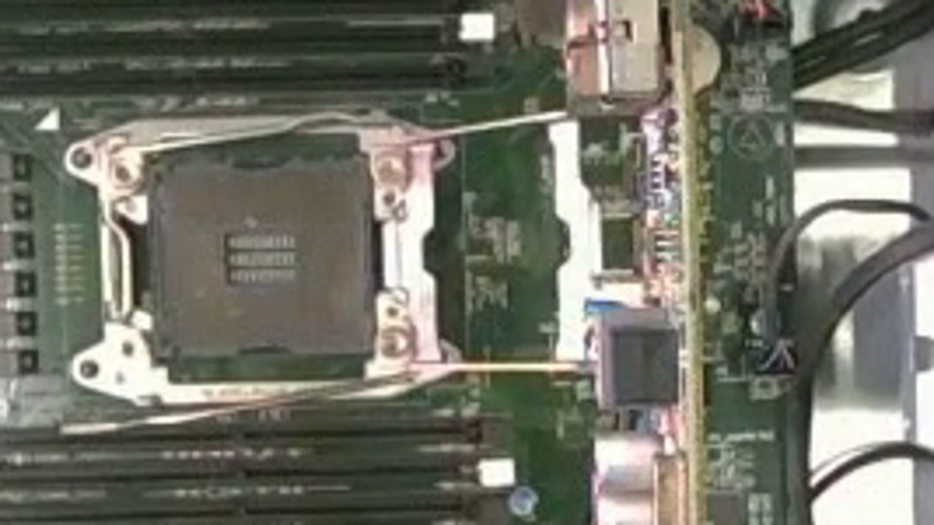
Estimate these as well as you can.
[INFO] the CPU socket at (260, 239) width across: 8.6 centimetres.
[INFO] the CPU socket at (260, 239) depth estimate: 36.6 centimetres.
